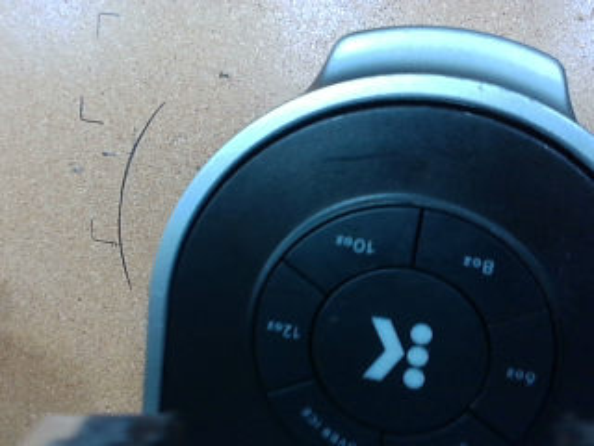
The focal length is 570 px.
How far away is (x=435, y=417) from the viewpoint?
128 millimetres

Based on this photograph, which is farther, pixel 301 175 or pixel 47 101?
pixel 47 101

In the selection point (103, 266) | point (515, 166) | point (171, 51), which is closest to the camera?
point (515, 166)

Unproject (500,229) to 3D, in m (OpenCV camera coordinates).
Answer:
(0.040, 0.002, 0.117)

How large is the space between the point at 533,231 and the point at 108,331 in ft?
1.485

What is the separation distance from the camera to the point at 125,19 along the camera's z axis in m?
0.434

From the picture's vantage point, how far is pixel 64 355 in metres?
0.515

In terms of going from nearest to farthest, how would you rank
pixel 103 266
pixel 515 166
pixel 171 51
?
pixel 515 166, pixel 171 51, pixel 103 266

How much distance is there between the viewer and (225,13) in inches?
16.54

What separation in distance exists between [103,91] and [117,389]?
0.260 m

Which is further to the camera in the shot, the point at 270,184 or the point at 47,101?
the point at 47,101

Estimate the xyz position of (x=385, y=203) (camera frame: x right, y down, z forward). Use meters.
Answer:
(0.017, -0.004, 0.120)

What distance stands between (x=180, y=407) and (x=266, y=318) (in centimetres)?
3.3

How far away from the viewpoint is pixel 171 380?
0.139m

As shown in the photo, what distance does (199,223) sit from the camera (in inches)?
5.07

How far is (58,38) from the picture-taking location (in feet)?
1.467

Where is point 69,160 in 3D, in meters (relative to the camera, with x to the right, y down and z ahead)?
(-0.195, -0.050, 0.469)

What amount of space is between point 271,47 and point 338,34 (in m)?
0.050

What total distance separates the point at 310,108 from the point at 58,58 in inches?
15.76

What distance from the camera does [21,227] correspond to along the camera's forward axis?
492mm

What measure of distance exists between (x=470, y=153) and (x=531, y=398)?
0.055 metres

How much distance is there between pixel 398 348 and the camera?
0.413 feet

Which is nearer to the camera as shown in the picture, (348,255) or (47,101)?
(348,255)
